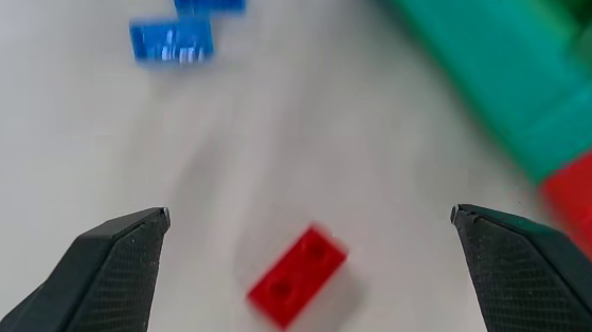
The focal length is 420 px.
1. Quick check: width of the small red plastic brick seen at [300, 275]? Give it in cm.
1.6
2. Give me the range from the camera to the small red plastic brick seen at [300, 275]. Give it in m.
0.136
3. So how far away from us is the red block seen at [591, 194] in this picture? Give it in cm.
11.3
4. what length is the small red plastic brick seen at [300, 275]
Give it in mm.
32
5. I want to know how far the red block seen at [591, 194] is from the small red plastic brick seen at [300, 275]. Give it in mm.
87
